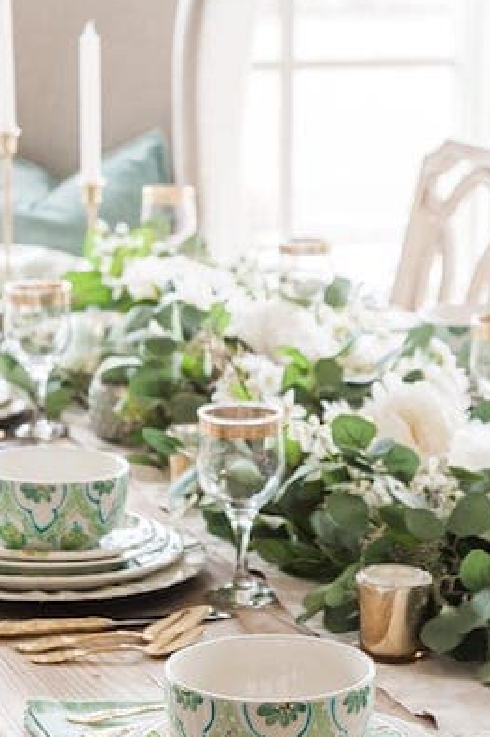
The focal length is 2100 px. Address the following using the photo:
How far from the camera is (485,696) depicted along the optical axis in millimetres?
1432

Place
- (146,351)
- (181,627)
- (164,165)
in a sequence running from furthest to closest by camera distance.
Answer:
(164,165), (146,351), (181,627)

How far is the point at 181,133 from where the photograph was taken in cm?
390

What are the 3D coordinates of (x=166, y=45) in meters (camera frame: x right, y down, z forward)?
(-0.15, -0.63, 4.11)

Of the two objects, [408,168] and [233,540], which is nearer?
[233,540]

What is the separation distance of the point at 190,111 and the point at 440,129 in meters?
1.06

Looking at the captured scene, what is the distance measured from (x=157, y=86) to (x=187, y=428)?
2.21m

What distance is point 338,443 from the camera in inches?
65.5

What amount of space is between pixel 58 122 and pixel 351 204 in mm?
874

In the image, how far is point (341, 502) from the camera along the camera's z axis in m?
1.59

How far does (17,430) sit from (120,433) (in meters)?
0.13

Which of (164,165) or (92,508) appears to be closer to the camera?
(92,508)

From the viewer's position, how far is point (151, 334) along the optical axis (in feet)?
7.12

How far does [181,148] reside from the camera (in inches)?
154

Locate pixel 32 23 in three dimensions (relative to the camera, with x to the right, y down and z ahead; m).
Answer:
(-0.41, -0.67, 4.07)

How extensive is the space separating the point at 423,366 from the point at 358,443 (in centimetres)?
27

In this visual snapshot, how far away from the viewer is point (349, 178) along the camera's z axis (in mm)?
4705

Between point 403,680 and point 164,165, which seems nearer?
point 403,680

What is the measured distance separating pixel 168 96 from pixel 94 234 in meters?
1.57

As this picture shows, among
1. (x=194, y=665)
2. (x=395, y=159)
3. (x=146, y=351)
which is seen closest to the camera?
(x=194, y=665)

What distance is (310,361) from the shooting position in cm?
198

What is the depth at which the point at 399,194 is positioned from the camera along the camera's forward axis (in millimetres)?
4776

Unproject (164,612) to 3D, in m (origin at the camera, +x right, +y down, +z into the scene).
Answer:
(-0.06, 0.19, 1.60)
